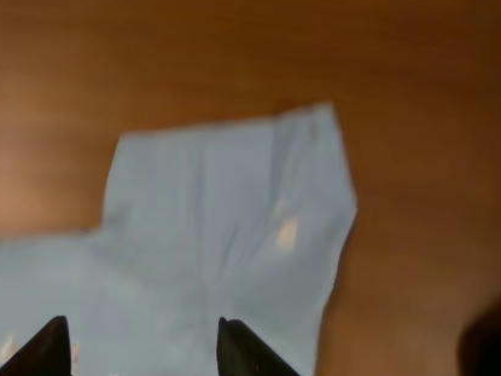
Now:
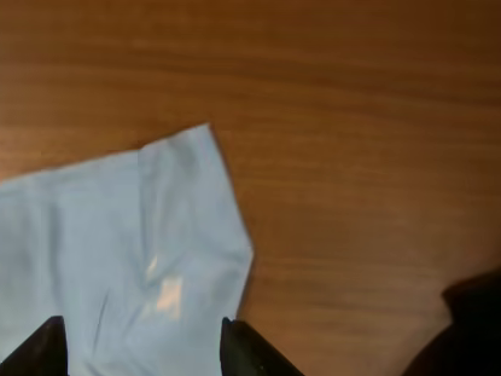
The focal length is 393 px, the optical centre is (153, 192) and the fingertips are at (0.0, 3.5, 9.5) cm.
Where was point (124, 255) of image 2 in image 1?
[255, 198]
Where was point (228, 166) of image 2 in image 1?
[344, 139]
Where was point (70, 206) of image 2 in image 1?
[215, 156]
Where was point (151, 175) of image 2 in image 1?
[282, 142]
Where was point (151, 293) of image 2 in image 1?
[273, 229]
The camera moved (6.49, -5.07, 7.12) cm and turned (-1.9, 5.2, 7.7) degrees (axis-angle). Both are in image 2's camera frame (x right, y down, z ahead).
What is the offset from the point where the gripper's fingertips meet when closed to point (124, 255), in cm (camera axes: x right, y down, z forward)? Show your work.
In image 1: (255, 198)
Lens distortion: small
With the camera's turn undone = (255, 198) rotated by (1.9, -5.2, -7.7) degrees = (217, 174)
Shift in x = 217 − 124 = 93 px
Pixels from centre = 217 − 153 = 64 px
Depth = (focal length × move right − pixels from centre × move ahead) ÷ shift = (393 × 6.49 − 64 × 7.12) ÷ 93 = (2550.57 − 455.68) ÷ 93 = 2094.89 ÷ 93 = 22.5 cm
Right of the camera = (x − centre x) × depth ÷ focal length = (124 − 153) × 22.5 ÷ 393 = -1.7 cm
Down from the camera = (y − centre y) × depth ÷ focal length = (255 − 192) × 22.5 ÷ 393 = 3.6 cm
From the fingertips = (right, down, depth) − fingertips = (-1.7, 3.6, 22.5) − (0.0, 3.5, 9.5) = (-1.7, 0.1, 13.0) cm
Between the fingers? no
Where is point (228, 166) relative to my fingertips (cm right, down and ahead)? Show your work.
In image 1: (344, 139)
Lens distortion: small
With the camera's turn undone = (344, 139) rotated by (1.9, -5.2, -7.7) degrees = (293, 106)
Shift in x = 293 − 228 = 65 px
Pixels from centre = 293 − 153 = 140 px
Depth = (focal length × move right − pixels from centre × move ahead) ÷ shift = (393 × 6.49 − 140 × 7.12) ÷ 65 = (2550.57 − 996.8) ÷ 65 = 1553.77 ÷ 65 = 23.9 cm
Right of the camera = (x − centre x) × depth ÷ focal length = (228 − 153) × 23.9 ÷ 393 = 4.6 cm
Down from the camera = (y − centre y) × depth ÷ focal length = (166 − 192) × 23.9 ÷ 393 = -1.6 cm
From the fingertips = (right, down, depth) − fingertips = (4.6, -1.6, 23.9) − (0.0, 3.5, 9.5) = (4.6, -5.1, 14.4) cm
Between the fingers? no
